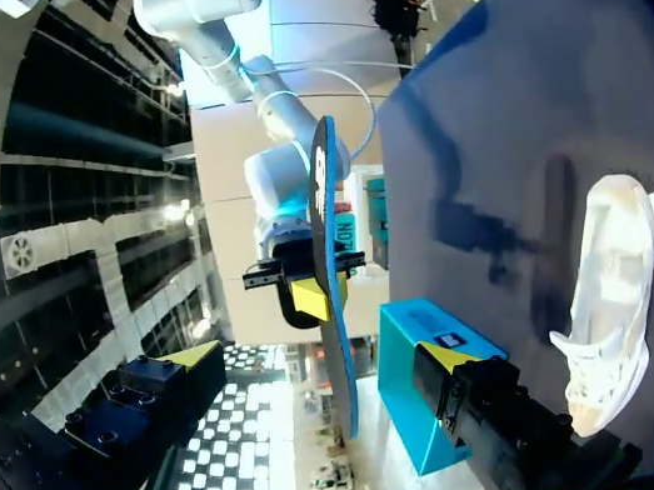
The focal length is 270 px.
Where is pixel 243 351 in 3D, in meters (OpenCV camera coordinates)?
(-2.616, 3.361, 7.541)

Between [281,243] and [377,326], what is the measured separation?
2.614m

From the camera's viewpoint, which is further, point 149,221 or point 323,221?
point 149,221

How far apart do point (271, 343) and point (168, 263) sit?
5677 millimetres

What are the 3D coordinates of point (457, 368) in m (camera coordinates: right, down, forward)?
(0.043, 0.040, 0.073)

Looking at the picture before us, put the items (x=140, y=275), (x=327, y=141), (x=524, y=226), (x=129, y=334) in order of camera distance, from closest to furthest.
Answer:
(x=327, y=141) < (x=524, y=226) < (x=129, y=334) < (x=140, y=275)

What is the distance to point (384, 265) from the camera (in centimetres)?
194.8

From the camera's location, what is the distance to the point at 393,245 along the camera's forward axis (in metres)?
0.944

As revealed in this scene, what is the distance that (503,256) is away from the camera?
386 millimetres

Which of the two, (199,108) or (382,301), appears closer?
(199,108)

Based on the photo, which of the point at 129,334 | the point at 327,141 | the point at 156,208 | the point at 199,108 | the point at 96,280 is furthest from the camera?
the point at 156,208

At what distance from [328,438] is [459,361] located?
320.54 inches

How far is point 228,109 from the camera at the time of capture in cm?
178.0

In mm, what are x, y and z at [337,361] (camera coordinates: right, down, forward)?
(8, 88, 187)

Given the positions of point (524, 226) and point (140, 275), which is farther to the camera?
point (140, 275)

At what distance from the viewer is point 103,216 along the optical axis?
4063 mm

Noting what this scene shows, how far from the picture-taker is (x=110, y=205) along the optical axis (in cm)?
429.0

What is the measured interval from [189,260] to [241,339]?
6131mm

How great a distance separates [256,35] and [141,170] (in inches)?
230.93

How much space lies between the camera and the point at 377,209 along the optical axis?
185.9 centimetres

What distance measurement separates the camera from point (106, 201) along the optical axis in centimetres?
416.6

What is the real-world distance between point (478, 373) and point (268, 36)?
193.5 centimetres

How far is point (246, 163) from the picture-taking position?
0.408 meters
